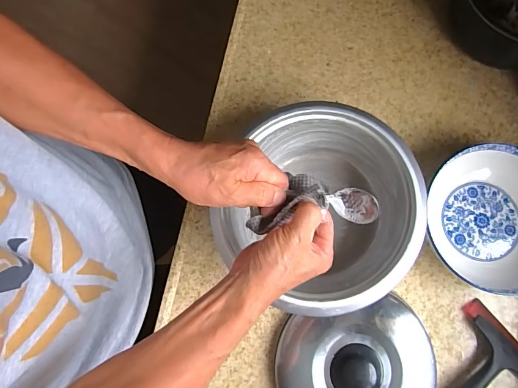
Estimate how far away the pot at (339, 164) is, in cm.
49.4
